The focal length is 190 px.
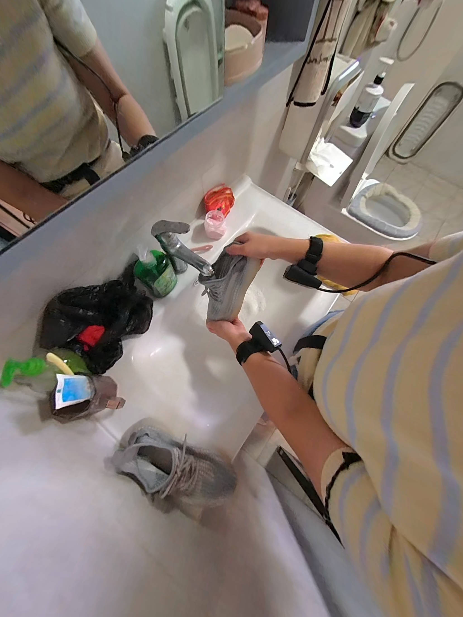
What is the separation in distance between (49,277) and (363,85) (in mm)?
1314

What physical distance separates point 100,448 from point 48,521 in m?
0.152

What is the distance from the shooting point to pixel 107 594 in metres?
0.208

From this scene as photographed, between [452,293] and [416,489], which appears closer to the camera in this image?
[416,489]

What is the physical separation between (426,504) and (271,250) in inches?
14.47

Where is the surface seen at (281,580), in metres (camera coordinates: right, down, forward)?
(0.104, 0.564, 0.403)

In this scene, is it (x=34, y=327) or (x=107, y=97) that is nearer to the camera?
(x=34, y=327)

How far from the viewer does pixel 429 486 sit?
13.4 cm

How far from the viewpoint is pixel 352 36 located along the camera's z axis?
670 mm

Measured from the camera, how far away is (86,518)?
0.821 ft

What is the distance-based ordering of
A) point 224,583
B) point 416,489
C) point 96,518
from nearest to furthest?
point 416,489, point 96,518, point 224,583

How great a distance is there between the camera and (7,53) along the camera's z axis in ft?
1.038

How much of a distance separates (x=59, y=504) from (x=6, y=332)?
297 millimetres

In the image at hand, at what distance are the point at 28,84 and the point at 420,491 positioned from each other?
75.3 centimetres

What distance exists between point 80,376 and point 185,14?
189.0 centimetres

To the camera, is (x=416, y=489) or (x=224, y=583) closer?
(x=416, y=489)

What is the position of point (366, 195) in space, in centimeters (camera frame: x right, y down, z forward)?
(80.8, -67.9, 116.6)

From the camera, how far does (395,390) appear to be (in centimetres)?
17.7

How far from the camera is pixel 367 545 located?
15.6 cm

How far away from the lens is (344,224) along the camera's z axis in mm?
1172

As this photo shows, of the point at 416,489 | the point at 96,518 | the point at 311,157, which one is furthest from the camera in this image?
the point at 311,157

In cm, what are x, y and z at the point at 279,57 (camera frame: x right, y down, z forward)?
(8.0, -42.3, 32.8)

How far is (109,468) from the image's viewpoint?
0.348 metres
